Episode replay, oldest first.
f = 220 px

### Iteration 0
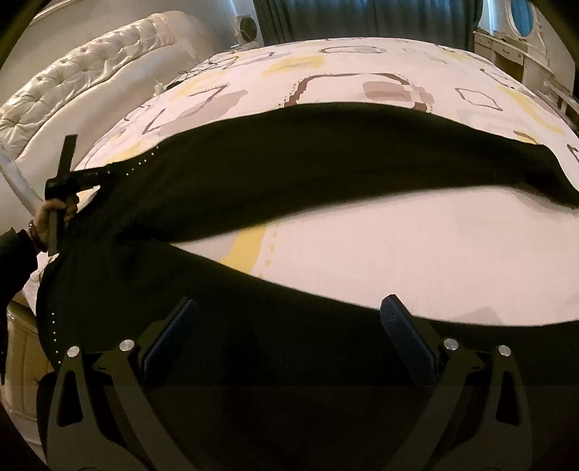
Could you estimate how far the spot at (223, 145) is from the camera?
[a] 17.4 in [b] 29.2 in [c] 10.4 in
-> c

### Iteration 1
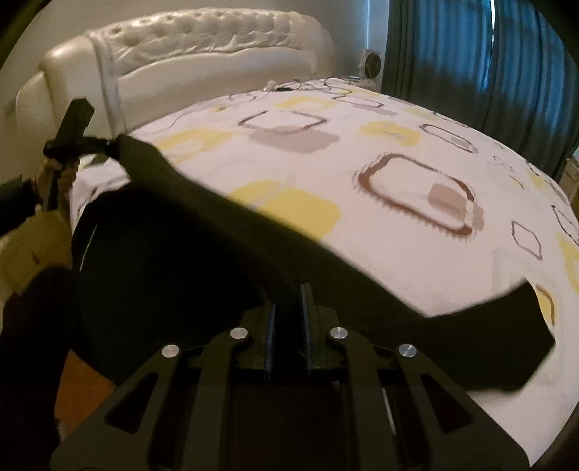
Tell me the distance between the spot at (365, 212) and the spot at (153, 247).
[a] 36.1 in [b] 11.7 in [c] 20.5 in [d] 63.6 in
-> b
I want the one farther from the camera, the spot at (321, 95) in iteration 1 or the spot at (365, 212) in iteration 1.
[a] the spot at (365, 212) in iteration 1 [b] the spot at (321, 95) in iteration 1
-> b

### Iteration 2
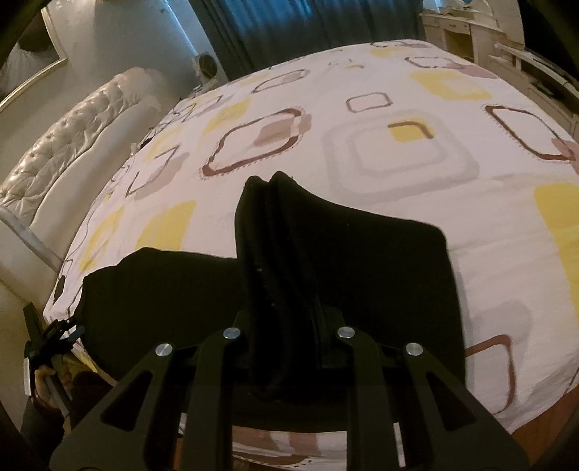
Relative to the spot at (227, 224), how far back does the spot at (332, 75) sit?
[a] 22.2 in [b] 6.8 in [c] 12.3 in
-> c
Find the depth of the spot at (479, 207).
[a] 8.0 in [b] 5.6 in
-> a
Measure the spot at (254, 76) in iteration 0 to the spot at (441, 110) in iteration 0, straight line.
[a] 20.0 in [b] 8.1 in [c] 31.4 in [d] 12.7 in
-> a
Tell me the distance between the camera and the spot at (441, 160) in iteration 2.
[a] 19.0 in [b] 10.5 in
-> b
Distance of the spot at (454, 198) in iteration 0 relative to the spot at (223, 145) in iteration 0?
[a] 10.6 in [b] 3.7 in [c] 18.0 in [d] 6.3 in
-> a
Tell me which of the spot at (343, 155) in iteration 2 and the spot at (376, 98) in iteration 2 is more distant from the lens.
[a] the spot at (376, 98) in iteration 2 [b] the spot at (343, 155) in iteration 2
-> a
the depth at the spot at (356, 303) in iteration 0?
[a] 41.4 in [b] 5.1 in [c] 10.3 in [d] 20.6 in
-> b
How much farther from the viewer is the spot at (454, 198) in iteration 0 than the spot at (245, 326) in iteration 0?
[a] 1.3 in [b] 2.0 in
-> a
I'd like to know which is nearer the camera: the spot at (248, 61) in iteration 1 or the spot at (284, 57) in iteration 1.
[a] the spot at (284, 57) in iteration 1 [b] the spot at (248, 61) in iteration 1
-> b
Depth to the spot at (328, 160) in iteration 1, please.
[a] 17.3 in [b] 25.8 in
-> a
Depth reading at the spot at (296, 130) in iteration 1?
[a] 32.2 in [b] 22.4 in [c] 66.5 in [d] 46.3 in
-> b
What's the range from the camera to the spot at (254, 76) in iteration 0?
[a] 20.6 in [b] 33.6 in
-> a
